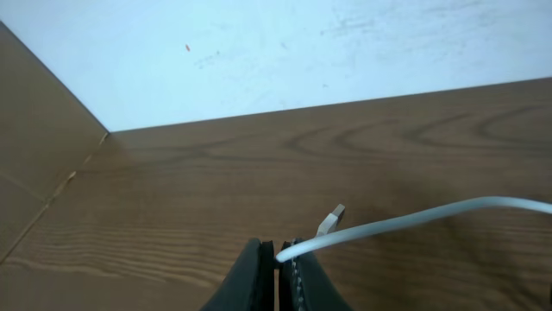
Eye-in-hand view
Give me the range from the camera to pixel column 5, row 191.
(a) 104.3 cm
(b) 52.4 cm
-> b
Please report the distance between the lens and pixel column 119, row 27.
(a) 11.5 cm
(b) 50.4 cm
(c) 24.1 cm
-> b
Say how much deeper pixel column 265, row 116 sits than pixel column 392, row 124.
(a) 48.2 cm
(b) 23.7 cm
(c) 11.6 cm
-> c
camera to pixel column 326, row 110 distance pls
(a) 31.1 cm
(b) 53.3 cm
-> b
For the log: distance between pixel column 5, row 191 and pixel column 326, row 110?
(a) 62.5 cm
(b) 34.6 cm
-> a
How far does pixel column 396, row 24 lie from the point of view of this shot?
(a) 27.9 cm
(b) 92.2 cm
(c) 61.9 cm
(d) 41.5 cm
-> d
